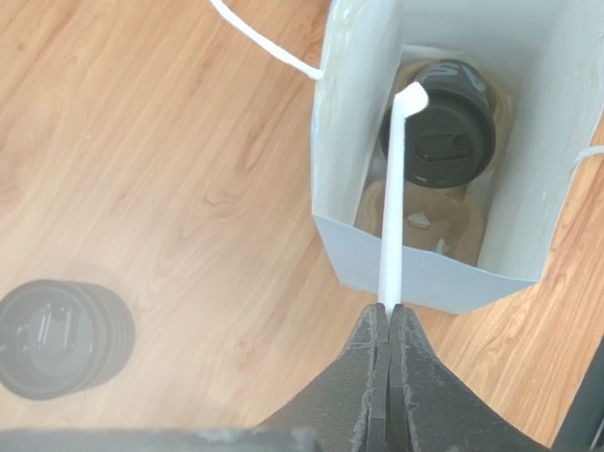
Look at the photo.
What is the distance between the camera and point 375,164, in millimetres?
Approximately 522 mm.
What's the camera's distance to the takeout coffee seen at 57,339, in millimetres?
Close to 491 mm.
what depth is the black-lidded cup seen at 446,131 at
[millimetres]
Its depth is about 441 mm.
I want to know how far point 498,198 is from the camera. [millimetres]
I'd estimate 493 mm.
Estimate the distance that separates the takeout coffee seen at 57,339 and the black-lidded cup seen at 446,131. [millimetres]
About 337 mm apart.
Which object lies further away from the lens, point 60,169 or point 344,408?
That would be point 60,169.
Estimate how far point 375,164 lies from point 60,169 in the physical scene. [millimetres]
That's roughly 291 mm.
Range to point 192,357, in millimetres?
That's 542 mm.
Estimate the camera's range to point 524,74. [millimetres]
Depth: 496 mm.
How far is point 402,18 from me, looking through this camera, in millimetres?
The depth is 476 mm.
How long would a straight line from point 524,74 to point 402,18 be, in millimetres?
The distance is about 117 mm.
